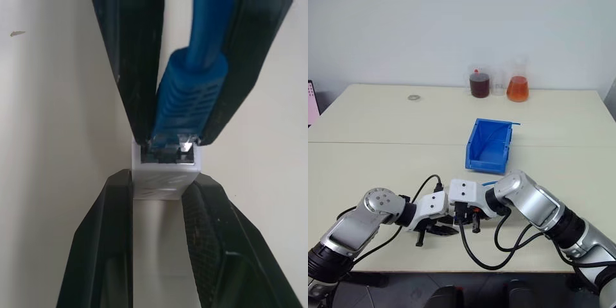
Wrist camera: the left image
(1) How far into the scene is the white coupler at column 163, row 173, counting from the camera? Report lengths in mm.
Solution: I'd say 78 mm.
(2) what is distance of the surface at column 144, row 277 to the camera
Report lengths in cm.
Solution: It's roughly 9.2 cm from the lens.
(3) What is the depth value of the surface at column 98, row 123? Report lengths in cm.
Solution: Close to 11.0 cm.
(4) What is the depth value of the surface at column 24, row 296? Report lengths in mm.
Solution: The depth is 87 mm.
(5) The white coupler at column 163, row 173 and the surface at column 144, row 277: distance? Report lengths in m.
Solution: They're about 0.042 m apart.
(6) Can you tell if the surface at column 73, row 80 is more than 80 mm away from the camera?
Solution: yes
